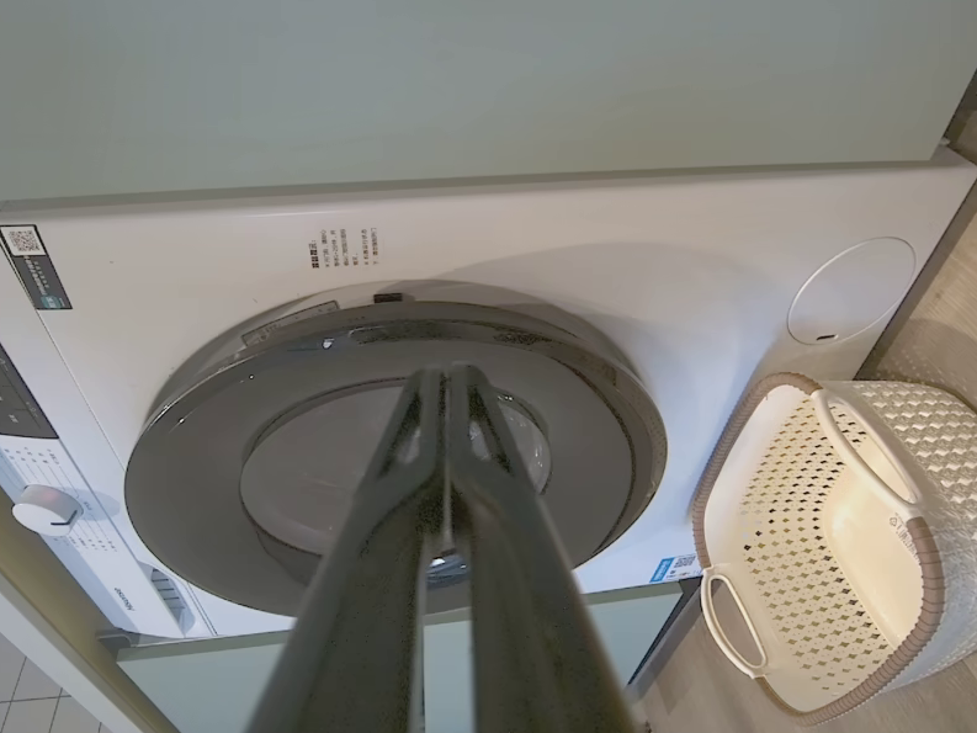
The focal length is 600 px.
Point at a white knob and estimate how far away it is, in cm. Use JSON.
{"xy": [46, 509], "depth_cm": 50.2}
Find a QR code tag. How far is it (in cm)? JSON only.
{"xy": [19, 235], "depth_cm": 34.5}
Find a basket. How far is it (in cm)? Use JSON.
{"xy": [807, 513], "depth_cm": 63.1}
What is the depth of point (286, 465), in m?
0.503
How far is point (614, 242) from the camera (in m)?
0.416
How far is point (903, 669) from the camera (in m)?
0.390
